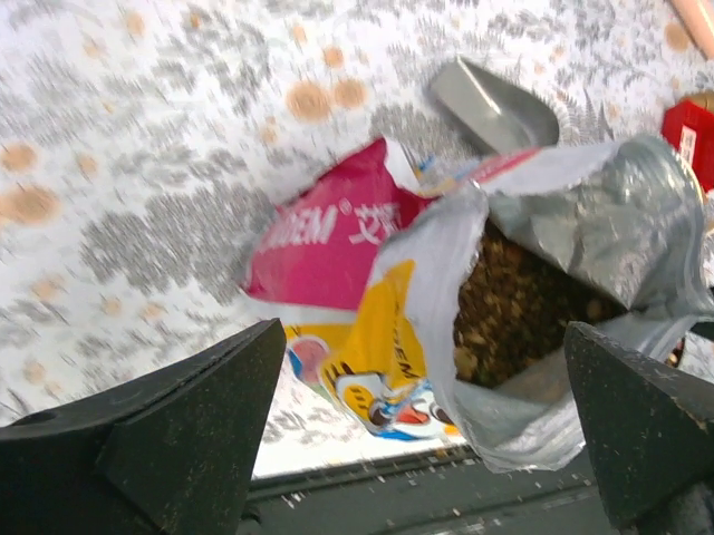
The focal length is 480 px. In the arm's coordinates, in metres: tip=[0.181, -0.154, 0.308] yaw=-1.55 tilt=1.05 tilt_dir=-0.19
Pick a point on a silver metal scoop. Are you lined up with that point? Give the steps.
Silver metal scoop: pixel (508, 122)
Spot straight below the gripper: (309, 335)
Error right in the image: about 0.203 m
Error up in the image: about 0.233 m
Image right, in the arm's axes = (cos(yaw), sin(yaw)) = (cos(-1.55), sin(-1.55)) = (0.021, -1.000)
Image up, in the arm's axes = (-sin(yaw), cos(yaw)) = (1.000, 0.021)
Move = error right * image right + error up * image up = 0.203 * (0.021, -1.000) + 0.233 * (1.000, 0.021) = (0.237, -0.198) m
Goal = tip + move = (0.181, -0.154) + (0.237, -0.198) = (0.418, -0.352) m
Distance to move = sqrt(0.237^2 + (-0.198)^2) = 0.309 m
Lined up (within 0.02 m)? 0.309 >= 0.02, so no
